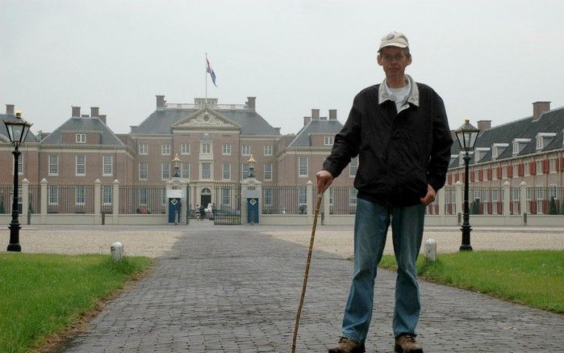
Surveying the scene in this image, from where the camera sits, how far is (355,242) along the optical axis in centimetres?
520

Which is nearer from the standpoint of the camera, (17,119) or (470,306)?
(470,306)

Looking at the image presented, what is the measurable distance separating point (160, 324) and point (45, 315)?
1.03m

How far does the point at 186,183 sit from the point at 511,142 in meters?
32.4

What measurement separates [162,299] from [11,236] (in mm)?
10183

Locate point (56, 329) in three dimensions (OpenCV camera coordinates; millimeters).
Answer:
(-1817, 1238, 6465)

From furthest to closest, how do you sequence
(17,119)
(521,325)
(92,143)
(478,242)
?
(92,143) → (478,242) → (17,119) → (521,325)

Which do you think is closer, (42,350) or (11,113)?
(42,350)

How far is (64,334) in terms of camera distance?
6.43 meters

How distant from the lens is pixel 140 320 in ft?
23.4

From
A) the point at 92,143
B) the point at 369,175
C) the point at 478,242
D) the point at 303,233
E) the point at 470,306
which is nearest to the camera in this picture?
the point at 369,175

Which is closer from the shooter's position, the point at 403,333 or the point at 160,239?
the point at 403,333

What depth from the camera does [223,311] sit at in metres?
7.54

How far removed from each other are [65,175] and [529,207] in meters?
44.0

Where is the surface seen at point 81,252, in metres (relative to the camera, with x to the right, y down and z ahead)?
(-4.44, 1.68, 17.78)

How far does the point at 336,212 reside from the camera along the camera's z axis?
6316 centimetres

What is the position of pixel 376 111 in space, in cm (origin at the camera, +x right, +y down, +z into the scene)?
(61, -42, 518)

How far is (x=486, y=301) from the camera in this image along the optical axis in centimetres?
855

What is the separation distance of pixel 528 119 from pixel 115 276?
60939 mm

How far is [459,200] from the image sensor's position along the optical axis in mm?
45750

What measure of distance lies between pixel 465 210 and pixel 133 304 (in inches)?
500

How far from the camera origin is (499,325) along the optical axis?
6547 millimetres

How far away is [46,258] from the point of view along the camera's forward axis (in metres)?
14.3
